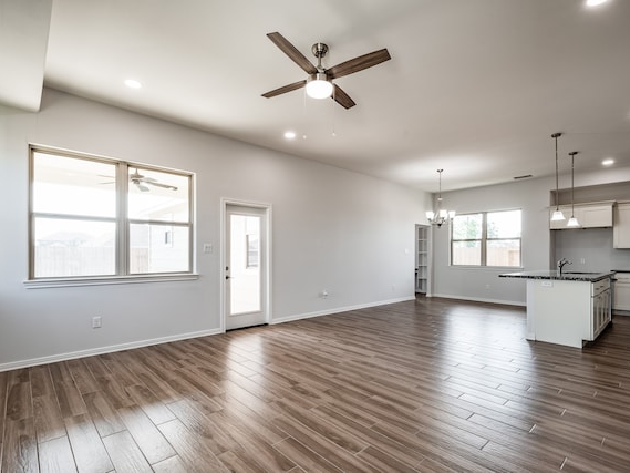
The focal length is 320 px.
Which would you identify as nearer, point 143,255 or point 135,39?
point 135,39

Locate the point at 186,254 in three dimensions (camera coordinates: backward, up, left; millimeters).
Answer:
(-4762, -261, 1889)

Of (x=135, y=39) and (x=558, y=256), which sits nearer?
(x=135, y=39)

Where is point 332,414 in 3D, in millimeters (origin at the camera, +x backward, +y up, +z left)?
(-2521, -1394, -141)

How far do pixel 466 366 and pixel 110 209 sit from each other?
4726 millimetres

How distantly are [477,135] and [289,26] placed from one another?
357 cm

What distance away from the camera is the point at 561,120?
4.31 metres

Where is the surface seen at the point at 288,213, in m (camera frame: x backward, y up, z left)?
(-5.95, 0.43, 0.48)

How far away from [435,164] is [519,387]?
180 inches

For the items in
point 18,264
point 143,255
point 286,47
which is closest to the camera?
point 286,47

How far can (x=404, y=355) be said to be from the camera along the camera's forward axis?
4.00m

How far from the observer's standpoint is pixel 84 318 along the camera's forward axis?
386 cm

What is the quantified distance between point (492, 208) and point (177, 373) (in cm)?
814

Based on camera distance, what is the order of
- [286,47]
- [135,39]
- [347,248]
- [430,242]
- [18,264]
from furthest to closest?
[430,242], [347,248], [18,264], [135,39], [286,47]

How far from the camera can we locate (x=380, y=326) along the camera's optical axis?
5.59m

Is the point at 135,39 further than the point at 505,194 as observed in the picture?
No

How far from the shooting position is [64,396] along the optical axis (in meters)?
2.83

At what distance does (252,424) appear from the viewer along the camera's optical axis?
2.37 metres

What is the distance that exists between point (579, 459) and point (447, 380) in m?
1.25

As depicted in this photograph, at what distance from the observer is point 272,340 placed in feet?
15.1

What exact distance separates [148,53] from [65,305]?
2.92 m

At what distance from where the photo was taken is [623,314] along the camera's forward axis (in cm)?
670

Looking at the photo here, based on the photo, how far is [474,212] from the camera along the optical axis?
8716 millimetres
